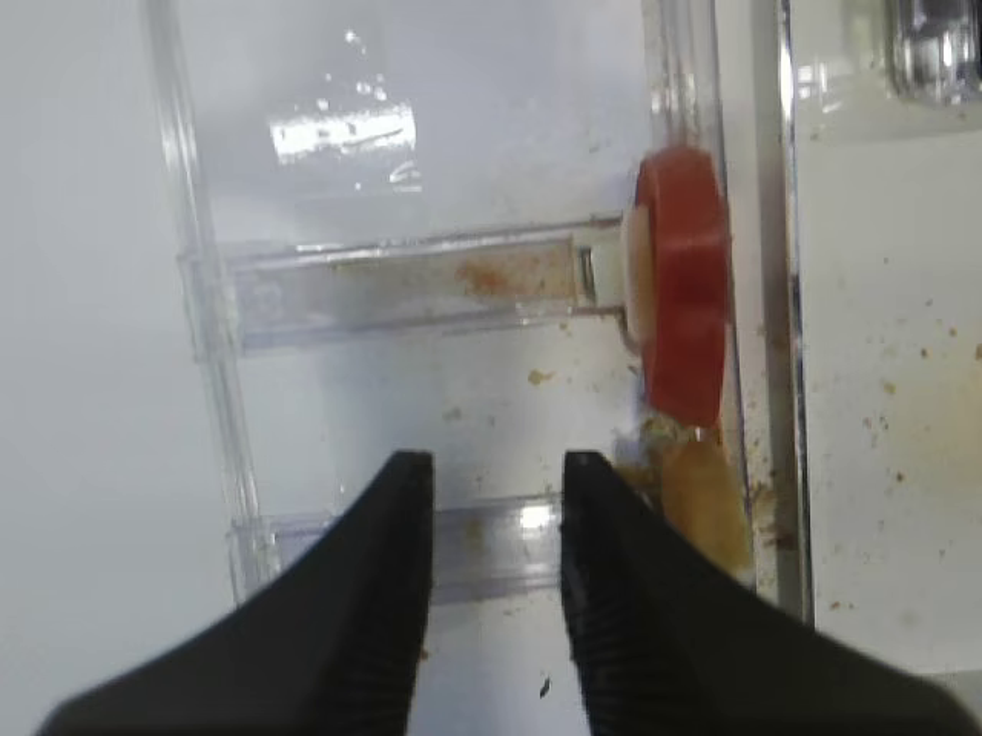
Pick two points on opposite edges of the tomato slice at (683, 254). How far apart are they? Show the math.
True size ≈ 7.8 cm
Opposite edges: (679, 146), (690, 423)
Size in the image = sqrt((690 - 679)^2 + (423 - 146)^2) = 277 px
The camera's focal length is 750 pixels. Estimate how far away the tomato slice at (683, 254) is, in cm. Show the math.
Distance from the camera = focal length * true size / size in the image = 750 * 7.8 / 277 = 21.1 cm
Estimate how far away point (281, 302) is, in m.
0.267
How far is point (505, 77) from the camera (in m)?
0.255
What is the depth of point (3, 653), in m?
0.288
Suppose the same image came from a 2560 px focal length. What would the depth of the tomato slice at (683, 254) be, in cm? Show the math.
Distance from the camera = focal length * true size / size in the image = 2560 * 7.8 / 277 = 72.1 cm
